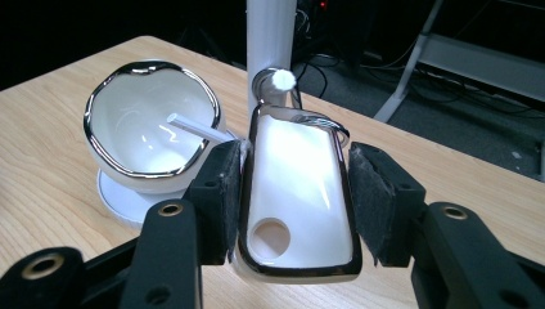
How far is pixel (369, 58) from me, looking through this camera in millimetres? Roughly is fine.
1974

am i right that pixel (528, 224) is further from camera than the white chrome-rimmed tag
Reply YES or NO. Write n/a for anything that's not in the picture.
YES

